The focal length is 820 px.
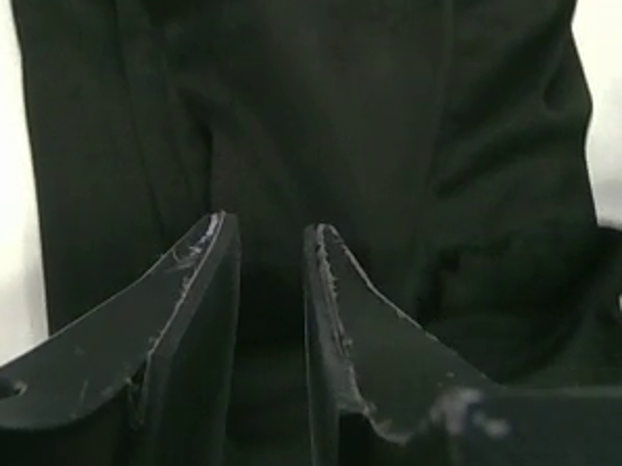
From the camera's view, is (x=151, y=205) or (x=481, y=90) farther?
(x=481, y=90)

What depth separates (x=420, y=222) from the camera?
0.304 meters

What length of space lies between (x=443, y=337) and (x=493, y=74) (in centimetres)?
10.5

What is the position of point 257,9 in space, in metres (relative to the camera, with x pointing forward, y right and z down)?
(0.283, -0.019, -0.079)

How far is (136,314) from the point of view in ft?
0.323

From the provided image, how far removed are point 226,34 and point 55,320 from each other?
10.9 centimetres

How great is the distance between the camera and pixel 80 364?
0.273 feet

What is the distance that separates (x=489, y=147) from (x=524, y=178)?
22mm

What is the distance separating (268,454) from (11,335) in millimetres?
89

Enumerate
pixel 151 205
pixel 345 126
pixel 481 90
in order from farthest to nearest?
pixel 481 90
pixel 345 126
pixel 151 205

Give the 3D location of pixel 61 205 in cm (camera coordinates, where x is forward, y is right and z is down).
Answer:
(25.3, -7.7, -0.9)

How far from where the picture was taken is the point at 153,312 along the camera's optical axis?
0.325 feet

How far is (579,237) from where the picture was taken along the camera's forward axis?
331 mm

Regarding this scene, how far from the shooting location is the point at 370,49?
11.85 inches

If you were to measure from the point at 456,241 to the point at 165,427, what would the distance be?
0.235m

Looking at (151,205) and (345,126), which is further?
(345,126)

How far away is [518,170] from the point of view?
1.063ft

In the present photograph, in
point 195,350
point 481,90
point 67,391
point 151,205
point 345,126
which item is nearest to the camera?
point 67,391

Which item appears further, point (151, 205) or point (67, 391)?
point (151, 205)

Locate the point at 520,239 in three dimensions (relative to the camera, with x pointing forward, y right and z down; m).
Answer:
(0.322, 0.081, 0.002)

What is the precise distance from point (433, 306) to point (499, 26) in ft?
0.378

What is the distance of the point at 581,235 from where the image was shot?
1.087 ft

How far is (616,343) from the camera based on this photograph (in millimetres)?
337
